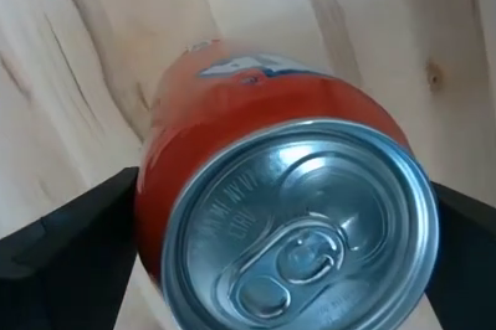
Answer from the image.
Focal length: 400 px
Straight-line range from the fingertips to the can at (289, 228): thirty-one millimetres.
